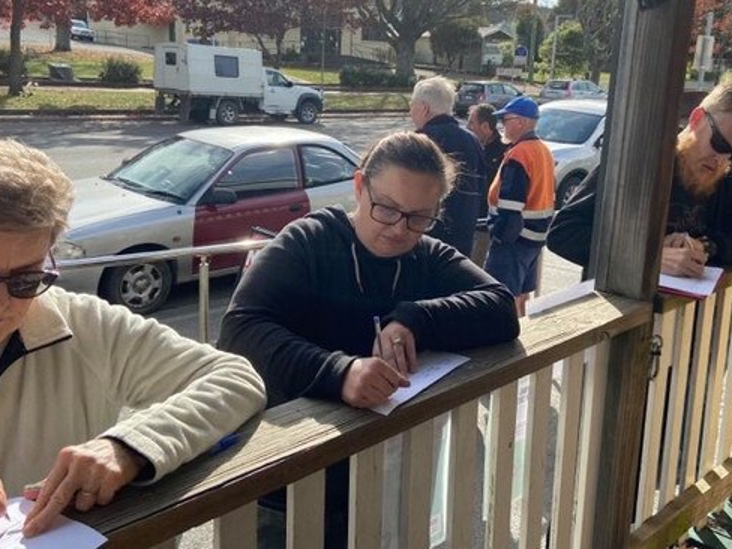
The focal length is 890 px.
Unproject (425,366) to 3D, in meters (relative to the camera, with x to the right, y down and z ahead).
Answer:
(0.13, 0.20, 1.89)

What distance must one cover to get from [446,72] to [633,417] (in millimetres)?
52878

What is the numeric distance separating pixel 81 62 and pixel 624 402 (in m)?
38.0

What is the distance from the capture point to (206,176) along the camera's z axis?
299 inches

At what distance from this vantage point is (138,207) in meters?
7.23

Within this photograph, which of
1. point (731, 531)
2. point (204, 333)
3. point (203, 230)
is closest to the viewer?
point (731, 531)

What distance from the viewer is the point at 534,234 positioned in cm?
585

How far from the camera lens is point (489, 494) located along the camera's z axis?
218cm

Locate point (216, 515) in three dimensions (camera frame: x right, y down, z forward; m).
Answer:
(-0.23, 0.37, 1.39)

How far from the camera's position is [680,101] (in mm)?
2334

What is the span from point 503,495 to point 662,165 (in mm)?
959

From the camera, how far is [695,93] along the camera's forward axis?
236 inches

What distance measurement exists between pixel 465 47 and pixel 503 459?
175 ft

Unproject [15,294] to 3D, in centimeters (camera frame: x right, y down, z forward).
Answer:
(-60, 3, 156)

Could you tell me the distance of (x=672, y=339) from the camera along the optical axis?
109 inches

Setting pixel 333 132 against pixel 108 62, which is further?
pixel 108 62

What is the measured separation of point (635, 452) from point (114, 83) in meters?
32.6

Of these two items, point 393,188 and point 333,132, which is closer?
point 393,188

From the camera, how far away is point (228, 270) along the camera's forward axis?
25.7ft

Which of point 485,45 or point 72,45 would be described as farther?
point 485,45

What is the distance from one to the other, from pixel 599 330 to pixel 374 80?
40.4 meters

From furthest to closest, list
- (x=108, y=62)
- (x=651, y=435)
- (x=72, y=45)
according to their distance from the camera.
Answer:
(x=72, y=45) → (x=108, y=62) → (x=651, y=435)

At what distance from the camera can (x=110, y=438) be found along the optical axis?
51.8 inches
